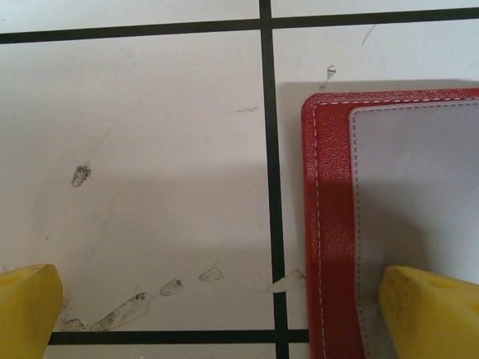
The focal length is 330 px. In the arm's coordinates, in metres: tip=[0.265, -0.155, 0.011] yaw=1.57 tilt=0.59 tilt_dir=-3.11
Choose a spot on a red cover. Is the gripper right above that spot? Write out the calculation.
Red cover: at (335, 338)
Where the gripper would land: (220, 277)
Offset right in the image ≈ 0.034 m
Offset up in the image ≈ -0.015 m
Image right, in the arm's axes = (cos(yaw), sin(yaw)) = (cos(1.57), sin(1.57)) = (0.001, 1.000)
Image up, in the arm's axes = (-sin(yaw), cos(yaw)) = (-1.000, 0.001)
Move = offset right · image right + offset up · image up = 0.034 · (0.001, 1.000) + (-0.015) · (-1.000, 0.001) = (0.015, 0.034) m
Goal = tip + move = (0.265, -0.155) + (0.015, 0.034) = (0.280, -0.121) m
Distance to move = √(0.015² + 0.034²) = 0.037 m
Lined up (within 0.02 m)? 0.037 ≥ 0.02, so no
